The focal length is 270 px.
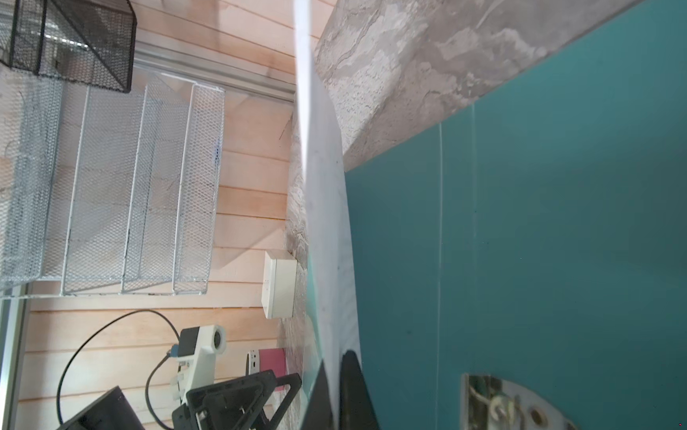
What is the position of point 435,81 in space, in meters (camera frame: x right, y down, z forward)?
(0.050, -0.069, 0.150)

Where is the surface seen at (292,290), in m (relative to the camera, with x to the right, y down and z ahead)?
(-0.080, 0.110, 0.407)

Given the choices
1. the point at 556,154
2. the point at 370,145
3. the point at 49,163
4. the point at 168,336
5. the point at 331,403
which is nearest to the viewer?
the point at 331,403

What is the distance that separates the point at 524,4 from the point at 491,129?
44 mm

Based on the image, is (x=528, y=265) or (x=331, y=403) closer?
(x=331, y=403)

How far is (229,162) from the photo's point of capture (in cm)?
55.9

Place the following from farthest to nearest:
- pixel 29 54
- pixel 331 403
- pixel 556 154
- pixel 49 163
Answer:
1. pixel 49 163
2. pixel 29 54
3. pixel 556 154
4. pixel 331 403

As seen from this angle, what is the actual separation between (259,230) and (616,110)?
57.2cm

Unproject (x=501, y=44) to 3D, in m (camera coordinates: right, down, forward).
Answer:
(0.066, -0.067, 0.114)

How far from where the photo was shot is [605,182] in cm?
7.8

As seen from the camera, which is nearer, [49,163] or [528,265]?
[528,265]

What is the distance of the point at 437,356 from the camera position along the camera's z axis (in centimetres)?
13.0

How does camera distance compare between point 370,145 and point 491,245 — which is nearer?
point 491,245

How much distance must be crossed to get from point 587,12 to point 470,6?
0.192 ft

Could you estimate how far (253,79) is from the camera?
21.86 inches

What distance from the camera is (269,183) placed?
23.26 inches

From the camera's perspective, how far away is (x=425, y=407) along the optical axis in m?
0.133

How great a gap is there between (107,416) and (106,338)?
0.304 meters

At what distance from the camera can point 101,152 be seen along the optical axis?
0.459 metres

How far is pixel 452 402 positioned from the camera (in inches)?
4.68

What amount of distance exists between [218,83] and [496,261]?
606 mm

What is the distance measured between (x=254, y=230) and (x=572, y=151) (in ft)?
1.844

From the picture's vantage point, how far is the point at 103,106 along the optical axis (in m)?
0.457
